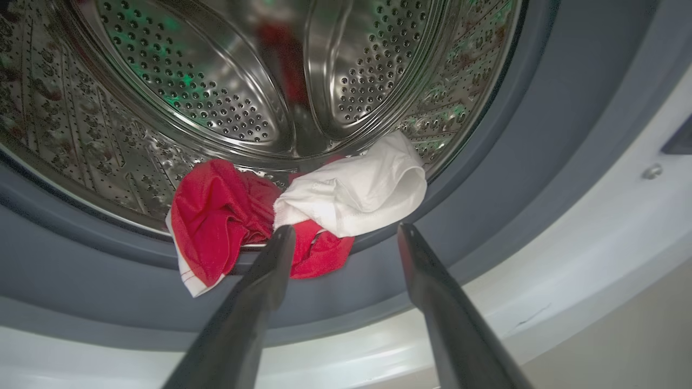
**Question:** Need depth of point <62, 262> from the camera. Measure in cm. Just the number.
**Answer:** 15.2

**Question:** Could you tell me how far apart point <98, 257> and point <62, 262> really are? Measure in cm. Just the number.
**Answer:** 1.9

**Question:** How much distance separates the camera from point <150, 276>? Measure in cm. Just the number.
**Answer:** 18.3

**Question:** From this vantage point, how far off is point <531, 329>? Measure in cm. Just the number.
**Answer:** 17.1

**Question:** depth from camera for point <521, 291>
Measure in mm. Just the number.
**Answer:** 153

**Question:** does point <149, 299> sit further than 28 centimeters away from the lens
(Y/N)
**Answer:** N

